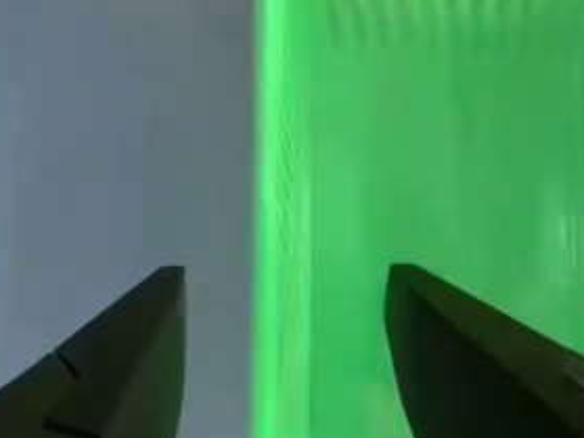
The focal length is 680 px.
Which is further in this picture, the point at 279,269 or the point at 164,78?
the point at 164,78

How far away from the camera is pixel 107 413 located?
62 millimetres

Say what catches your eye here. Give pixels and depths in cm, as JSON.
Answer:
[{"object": "green basket", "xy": [518, 212], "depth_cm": 20.8}]

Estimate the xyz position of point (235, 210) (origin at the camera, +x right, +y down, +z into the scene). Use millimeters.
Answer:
(-18, -3, 207)

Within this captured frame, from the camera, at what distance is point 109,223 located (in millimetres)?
205

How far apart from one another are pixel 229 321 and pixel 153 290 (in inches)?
4.40

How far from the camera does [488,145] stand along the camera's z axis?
20.9 cm

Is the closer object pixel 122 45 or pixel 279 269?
pixel 279 269

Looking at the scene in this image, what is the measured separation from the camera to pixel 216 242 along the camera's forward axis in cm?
20.6

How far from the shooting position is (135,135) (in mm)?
208

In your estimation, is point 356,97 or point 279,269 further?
point 356,97

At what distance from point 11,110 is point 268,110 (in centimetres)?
9.9

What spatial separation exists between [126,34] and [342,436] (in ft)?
0.453

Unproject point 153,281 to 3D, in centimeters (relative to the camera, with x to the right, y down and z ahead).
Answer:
(-2.0, 0.9, 9.8)

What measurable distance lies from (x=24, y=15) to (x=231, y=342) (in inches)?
4.79

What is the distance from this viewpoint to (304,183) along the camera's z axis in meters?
0.204

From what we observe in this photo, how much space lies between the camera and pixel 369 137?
20.8cm

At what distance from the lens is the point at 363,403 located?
20.2cm
